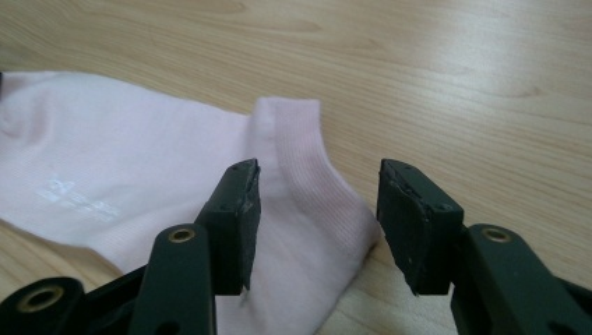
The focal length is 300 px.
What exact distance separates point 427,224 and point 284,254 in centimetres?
5.4

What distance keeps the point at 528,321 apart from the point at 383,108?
0.363 feet

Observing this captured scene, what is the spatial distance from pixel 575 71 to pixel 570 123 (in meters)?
0.038

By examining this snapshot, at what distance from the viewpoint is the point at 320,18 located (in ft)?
0.594

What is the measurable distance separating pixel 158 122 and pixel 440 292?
132mm

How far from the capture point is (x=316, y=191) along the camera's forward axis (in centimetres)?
9.8

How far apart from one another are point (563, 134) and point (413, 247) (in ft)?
0.370

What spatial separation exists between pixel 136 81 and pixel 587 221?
207mm

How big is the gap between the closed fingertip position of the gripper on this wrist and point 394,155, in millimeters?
39

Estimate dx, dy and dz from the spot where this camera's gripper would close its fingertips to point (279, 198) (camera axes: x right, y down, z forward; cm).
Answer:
(-1.4, 0.4, -1.3)

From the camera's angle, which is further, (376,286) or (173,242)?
(376,286)

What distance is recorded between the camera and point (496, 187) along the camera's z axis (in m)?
0.121

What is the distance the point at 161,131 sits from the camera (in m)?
0.139

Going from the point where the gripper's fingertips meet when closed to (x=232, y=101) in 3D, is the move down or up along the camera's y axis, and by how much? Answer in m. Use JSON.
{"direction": "up", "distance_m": 0.039}

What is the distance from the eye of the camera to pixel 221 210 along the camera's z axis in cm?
6.9

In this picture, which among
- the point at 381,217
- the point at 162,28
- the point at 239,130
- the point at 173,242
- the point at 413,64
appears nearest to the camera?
the point at 173,242

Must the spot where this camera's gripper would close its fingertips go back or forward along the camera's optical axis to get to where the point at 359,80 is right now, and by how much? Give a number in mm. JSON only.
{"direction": "forward", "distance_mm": 41}

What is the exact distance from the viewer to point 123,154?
133 mm

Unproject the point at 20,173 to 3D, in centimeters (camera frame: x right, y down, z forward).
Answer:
(-11.8, 0.3, 12.9)

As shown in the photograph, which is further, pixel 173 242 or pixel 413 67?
pixel 413 67

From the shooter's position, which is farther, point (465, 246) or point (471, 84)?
point (471, 84)

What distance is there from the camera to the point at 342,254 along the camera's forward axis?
107mm

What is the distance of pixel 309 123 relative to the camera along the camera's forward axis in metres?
0.117

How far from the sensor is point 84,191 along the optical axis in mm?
124

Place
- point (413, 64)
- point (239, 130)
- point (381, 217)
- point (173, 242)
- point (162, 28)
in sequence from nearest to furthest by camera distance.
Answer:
point (173, 242) → point (381, 217) → point (239, 130) → point (413, 64) → point (162, 28)

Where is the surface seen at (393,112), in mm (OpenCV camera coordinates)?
(46, -26, 142)

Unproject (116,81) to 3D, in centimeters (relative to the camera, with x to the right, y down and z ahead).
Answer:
(-9.3, -4.5, 15.7)
